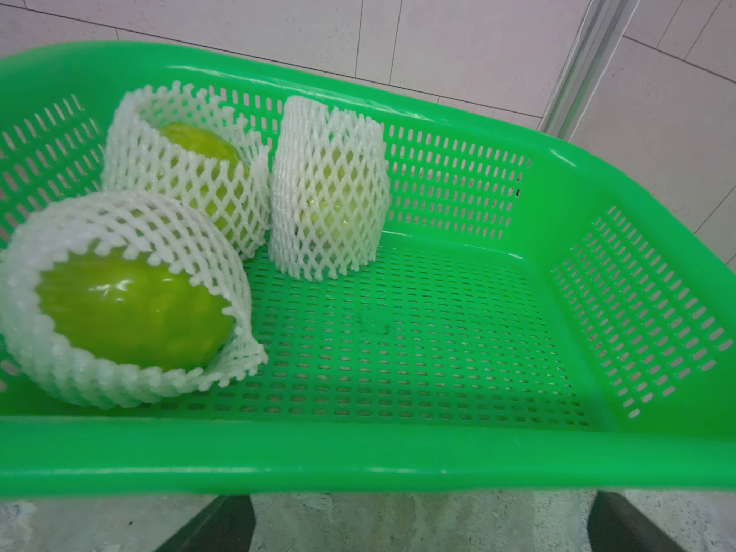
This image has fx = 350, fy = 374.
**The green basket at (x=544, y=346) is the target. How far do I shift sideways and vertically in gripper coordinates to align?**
Right by 88 mm / down by 50 mm

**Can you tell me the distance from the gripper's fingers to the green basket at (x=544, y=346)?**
Around 183 mm

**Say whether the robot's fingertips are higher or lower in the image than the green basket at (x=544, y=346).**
Lower

